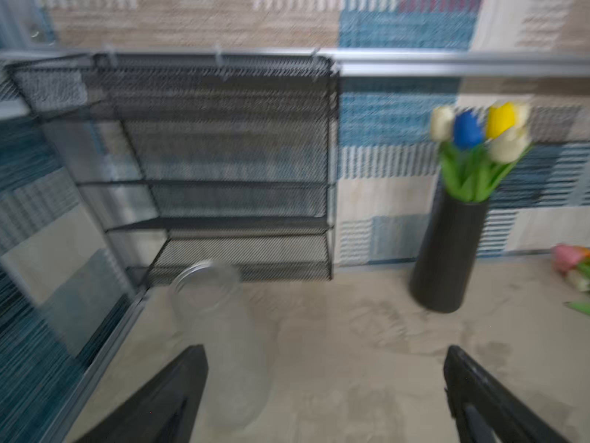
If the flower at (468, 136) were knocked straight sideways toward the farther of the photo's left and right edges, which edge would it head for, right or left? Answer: left
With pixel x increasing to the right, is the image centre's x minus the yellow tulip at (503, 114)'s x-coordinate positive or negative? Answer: negative
